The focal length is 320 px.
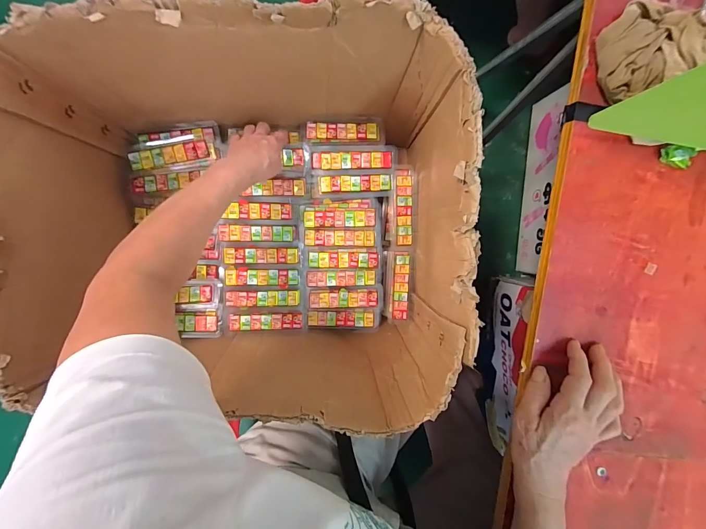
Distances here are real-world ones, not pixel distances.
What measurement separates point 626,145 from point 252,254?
506 mm

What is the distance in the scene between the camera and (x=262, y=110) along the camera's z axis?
52.6 centimetres

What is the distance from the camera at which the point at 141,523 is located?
141 mm

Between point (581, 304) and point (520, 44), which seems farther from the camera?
point (520, 44)

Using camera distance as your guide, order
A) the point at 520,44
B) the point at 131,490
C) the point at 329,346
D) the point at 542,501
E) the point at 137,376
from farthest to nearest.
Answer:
the point at 520,44
the point at 329,346
the point at 542,501
the point at 137,376
the point at 131,490

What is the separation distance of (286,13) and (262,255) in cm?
33.6

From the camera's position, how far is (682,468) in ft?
1.22

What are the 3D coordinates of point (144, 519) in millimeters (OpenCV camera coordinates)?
(-93, 114, 143)

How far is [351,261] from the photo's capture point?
0.56m

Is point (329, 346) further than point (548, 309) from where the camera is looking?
Yes

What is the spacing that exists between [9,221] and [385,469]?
1.843ft

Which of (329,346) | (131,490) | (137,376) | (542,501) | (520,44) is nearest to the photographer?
(131,490)

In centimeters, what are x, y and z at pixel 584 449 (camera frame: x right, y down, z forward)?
(22.5, 18.0, 31.2)

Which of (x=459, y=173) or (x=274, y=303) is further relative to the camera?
(x=274, y=303)

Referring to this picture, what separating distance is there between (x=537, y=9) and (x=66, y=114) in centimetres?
102.7

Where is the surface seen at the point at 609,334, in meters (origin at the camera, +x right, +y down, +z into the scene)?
(0.276, 0.075, 0.345)

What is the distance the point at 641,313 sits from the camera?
0.34 metres

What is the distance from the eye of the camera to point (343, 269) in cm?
56.6

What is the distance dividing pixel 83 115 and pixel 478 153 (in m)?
0.51

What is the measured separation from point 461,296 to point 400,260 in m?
0.22

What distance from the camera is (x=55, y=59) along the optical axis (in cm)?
34.2

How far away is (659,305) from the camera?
34.5 centimetres

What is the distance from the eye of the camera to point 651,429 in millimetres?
356
